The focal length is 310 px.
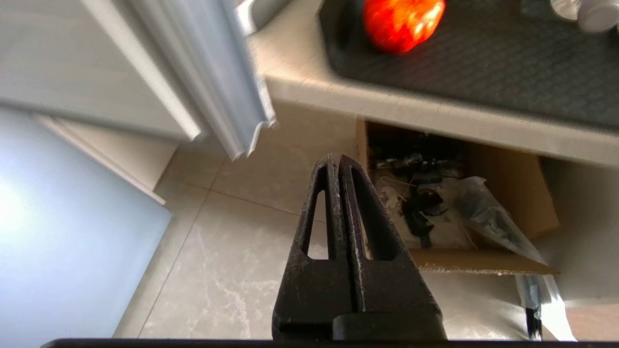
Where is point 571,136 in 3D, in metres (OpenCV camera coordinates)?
(0.249, -0.038, 0.296)

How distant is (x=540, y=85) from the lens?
0.315 m

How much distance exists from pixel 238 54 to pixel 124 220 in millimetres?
845

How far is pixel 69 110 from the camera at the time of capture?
0.406 meters

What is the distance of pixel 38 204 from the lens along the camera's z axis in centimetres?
70.6

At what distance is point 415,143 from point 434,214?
289mm

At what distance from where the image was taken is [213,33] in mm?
280

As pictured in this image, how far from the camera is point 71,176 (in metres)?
0.768

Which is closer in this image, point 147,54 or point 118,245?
point 147,54

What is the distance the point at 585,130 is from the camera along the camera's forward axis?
0.956ft

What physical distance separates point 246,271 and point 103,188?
0.513 meters

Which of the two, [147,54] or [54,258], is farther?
[54,258]

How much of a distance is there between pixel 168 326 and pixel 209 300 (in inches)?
5.98

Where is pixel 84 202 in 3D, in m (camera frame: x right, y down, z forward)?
(-0.590, 0.070, 0.813)

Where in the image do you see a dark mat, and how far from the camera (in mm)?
[507, 63], 329 mm

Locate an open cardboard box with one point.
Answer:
[483, 212]

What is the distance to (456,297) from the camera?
1.019 meters

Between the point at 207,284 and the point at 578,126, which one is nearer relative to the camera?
the point at 578,126

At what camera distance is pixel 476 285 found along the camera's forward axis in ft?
3.382
